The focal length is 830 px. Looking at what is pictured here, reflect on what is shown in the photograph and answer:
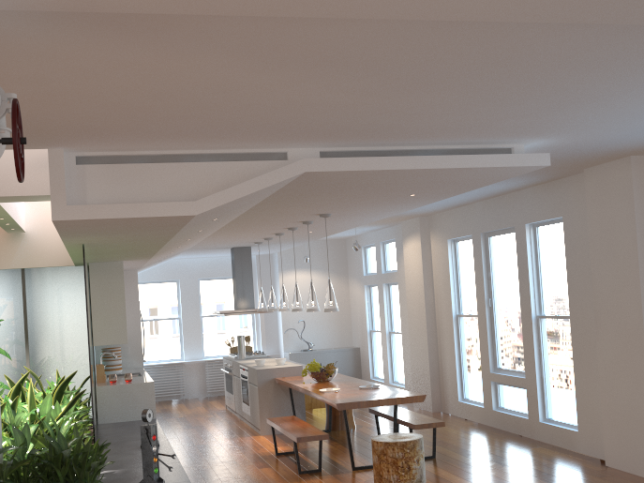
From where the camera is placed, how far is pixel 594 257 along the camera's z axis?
7.57 metres

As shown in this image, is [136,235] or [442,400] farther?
[442,400]

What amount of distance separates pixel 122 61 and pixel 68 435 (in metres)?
4.21

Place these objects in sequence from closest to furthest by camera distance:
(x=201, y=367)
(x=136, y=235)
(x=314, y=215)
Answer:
(x=136, y=235) → (x=314, y=215) → (x=201, y=367)

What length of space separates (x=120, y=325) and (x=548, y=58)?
712cm

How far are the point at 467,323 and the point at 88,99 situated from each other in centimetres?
754

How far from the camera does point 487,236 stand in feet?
32.8

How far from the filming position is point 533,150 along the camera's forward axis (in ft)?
21.0

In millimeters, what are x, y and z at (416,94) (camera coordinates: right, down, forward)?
(485, -753, 4303)

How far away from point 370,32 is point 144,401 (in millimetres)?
7441

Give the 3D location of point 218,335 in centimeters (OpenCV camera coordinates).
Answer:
(-190, 173, 1525)

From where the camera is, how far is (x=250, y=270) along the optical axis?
12711 millimetres

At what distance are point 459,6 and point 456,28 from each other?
0.51 meters

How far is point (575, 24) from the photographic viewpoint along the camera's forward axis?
10.9 feet

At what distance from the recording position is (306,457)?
345 inches

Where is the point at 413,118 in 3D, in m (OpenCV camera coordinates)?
(0.54, -0.72, 4.91)

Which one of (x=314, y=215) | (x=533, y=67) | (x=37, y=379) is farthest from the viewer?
(x=37, y=379)

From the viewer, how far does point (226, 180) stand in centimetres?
548

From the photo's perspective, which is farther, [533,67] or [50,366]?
[50,366]

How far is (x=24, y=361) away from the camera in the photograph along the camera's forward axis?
397 inches

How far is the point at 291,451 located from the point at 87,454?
3.41 m

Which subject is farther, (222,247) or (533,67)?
(222,247)

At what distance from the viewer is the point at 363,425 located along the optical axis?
1066 cm
